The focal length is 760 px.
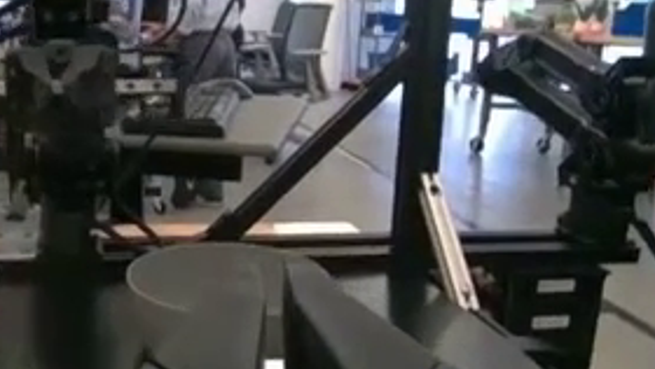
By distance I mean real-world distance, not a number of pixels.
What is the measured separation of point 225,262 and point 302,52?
4.073 m

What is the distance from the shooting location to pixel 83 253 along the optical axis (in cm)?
71.7

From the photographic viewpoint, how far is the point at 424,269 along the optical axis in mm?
810

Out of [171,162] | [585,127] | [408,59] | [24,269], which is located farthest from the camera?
[171,162]

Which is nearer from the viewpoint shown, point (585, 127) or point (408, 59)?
point (408, 59)

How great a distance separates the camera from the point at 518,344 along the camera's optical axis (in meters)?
0.651

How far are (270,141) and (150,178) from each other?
197 millimetres

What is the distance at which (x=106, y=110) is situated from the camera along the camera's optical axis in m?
0.532

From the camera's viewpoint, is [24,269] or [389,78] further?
[389,78]

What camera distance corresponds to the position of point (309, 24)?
4.613 meters

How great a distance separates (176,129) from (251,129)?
0.466ft

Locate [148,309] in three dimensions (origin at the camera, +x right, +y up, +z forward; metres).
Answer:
(-0.129, -0.090, 0.530)

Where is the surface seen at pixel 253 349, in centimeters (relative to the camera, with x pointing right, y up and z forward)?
(-0.8, -1.7, 7.8)

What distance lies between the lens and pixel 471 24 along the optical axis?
4900 millimetres

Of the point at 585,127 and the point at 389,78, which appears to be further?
the point at 585,127

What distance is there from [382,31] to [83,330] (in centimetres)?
480.9

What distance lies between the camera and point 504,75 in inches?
39.35

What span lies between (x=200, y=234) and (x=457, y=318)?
0.269 m

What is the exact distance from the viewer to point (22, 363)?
0.526 m

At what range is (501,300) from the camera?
2.842 ft

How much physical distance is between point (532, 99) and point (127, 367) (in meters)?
0.625

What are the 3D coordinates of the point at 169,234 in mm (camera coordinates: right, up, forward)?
(-175, -55, 817)

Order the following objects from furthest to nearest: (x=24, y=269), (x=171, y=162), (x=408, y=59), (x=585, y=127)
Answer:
(x=171, y=162) > (x=585, y=127) > (x=408, y=59) > (x=24, y=269)
